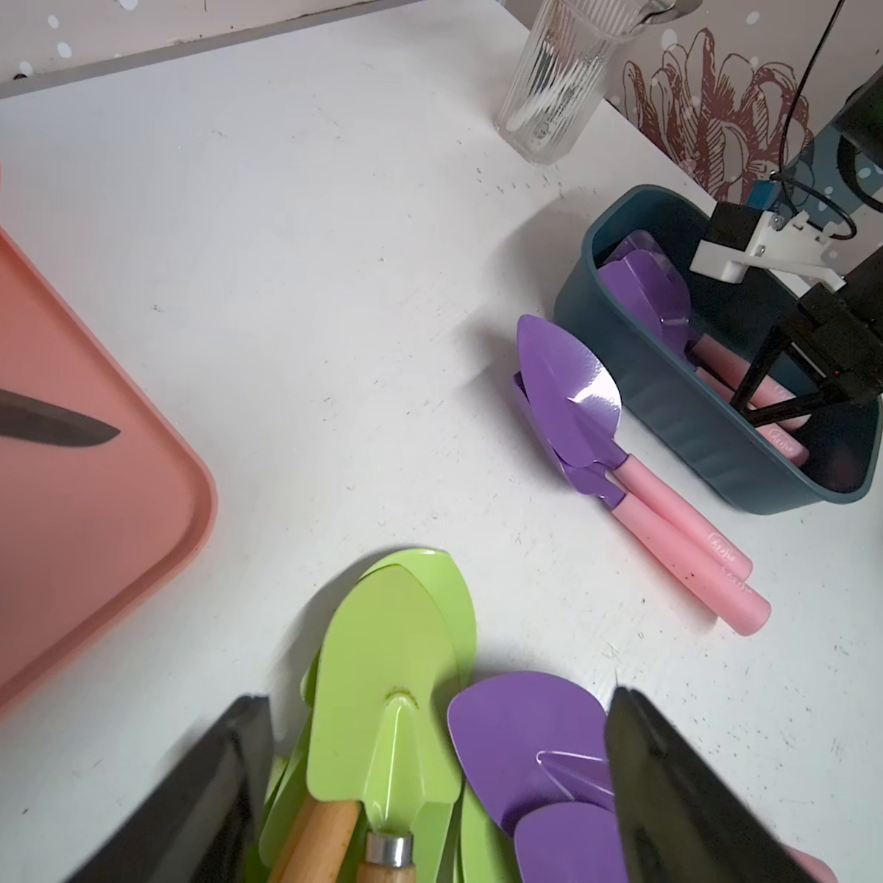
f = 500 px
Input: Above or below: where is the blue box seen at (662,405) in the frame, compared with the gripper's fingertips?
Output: above
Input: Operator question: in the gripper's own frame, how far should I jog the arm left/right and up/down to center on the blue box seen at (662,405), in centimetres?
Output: 15.3 right and 5.1 down
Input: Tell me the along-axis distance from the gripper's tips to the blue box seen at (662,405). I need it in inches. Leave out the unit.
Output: 9.8
